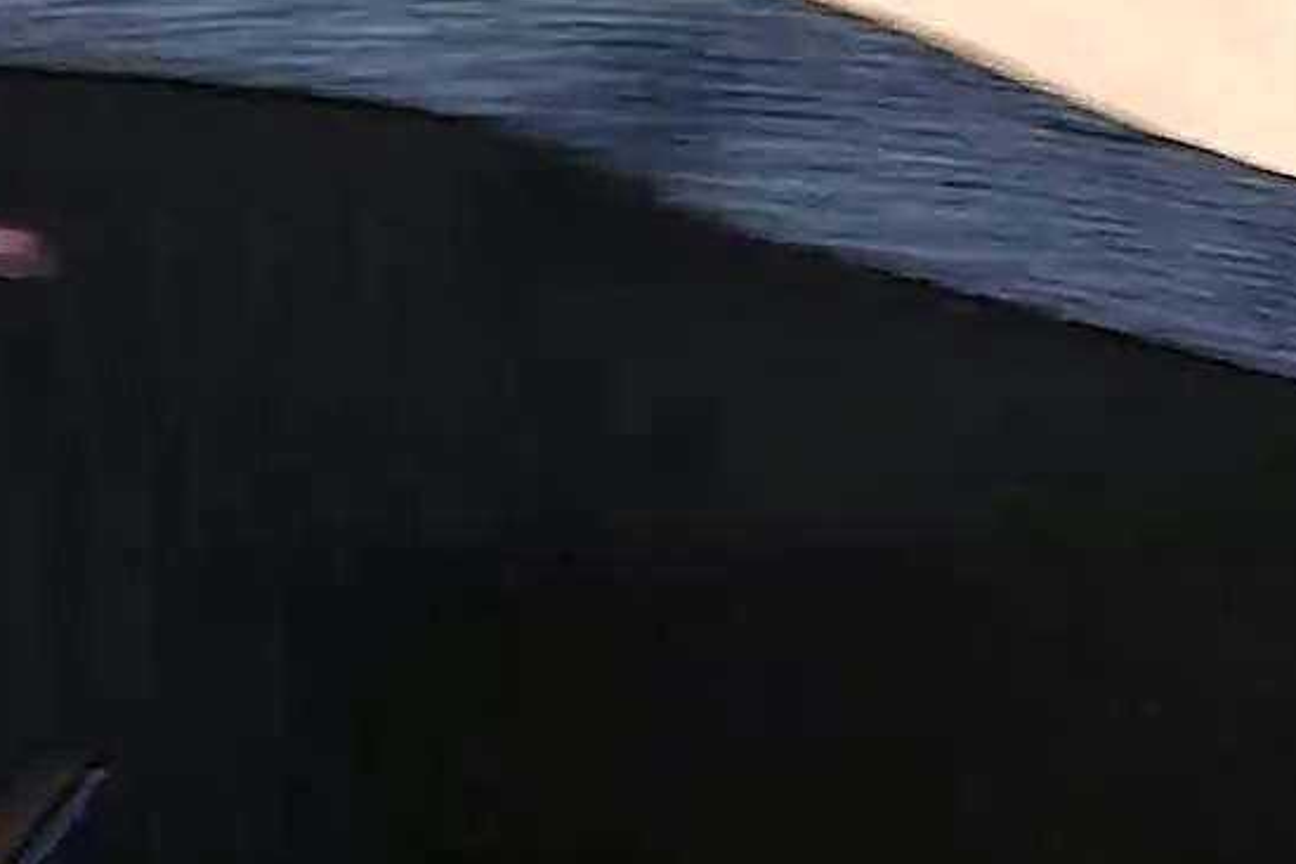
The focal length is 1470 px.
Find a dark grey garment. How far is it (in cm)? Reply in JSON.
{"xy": [773, 114], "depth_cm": 18.0}
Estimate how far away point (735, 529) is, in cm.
17.6
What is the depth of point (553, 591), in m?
0.17
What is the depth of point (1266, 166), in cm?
21.5
